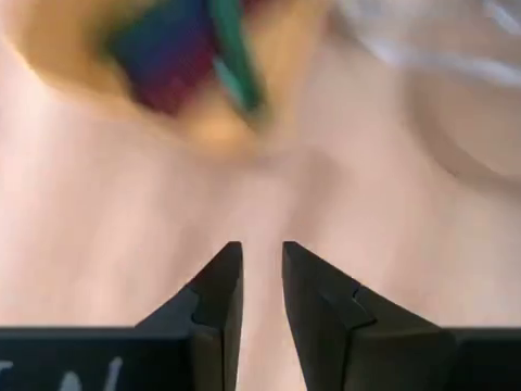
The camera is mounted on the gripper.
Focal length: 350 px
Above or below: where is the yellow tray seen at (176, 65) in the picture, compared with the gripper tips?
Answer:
Above
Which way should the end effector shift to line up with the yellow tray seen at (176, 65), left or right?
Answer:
Left
